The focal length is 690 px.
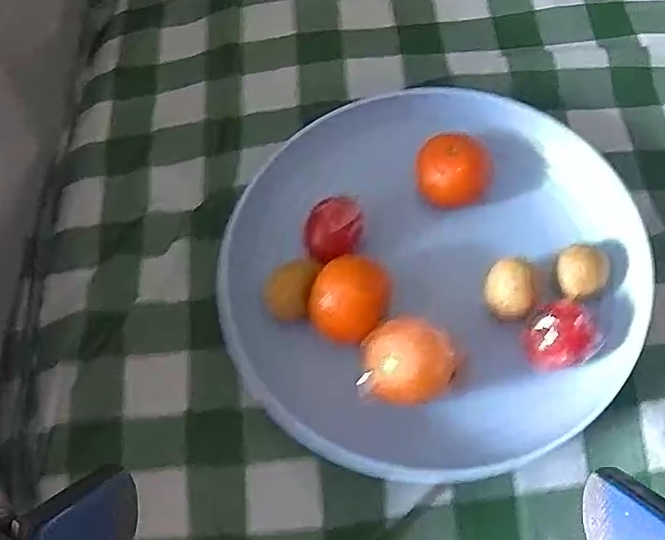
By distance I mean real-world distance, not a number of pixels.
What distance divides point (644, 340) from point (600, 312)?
0.089 feet

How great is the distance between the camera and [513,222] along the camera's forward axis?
329 millimetres

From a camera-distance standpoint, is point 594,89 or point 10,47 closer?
point 10,47

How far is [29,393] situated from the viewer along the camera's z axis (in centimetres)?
31.8

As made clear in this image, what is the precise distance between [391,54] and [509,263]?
0.532 ft

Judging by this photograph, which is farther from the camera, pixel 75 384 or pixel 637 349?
pixel 75 384

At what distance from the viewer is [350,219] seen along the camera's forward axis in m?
0.315

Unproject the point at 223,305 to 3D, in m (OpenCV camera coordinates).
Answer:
(-0.049, 0.015, 0.304)

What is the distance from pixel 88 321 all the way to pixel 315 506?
0.486 feet

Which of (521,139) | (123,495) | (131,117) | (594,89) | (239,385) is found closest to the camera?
(123,495)

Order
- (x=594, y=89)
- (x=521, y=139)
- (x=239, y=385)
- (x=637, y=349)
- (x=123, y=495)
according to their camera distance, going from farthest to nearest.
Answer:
1. (x=594, y=89)
2. (x=521, y=139)
3. (x=239, y=385)
4. (x=637, y=349)
5. (x=123, y=495)

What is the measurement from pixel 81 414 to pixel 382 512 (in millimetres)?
152

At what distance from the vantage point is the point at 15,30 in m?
0.333

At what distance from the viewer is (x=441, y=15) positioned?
404mm

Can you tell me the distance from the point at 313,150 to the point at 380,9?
13.1 cm

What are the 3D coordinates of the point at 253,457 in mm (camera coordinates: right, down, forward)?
(-36, 83, 296)

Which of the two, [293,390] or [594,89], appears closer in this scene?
[293,390]

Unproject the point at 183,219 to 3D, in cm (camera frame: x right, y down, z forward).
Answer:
(-7.9, -2.7, 35.7)

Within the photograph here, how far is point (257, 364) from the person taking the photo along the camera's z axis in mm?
292

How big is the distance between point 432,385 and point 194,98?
0.748 feet

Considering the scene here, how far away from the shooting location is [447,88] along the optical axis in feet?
1.241

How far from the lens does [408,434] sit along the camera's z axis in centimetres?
28.4

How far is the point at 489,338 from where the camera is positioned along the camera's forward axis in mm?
304
